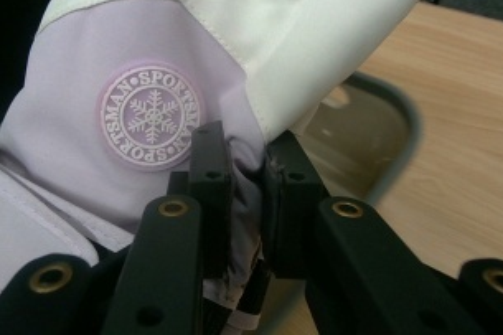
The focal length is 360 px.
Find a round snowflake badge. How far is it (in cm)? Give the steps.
Position in the image: (150, 116)
Endpoints: (132, 162), (166, 66)
Size in the image = sqrt((166 - 132)^2 + (162 - 66)^2) = 102 px
True size ≈ 2.7 cm
Distance = focal length * true size / size in the image = 360 * 2.7 / 102 = 9.5 cm
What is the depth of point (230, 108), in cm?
10.2
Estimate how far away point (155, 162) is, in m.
0.097
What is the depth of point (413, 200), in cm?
25.3
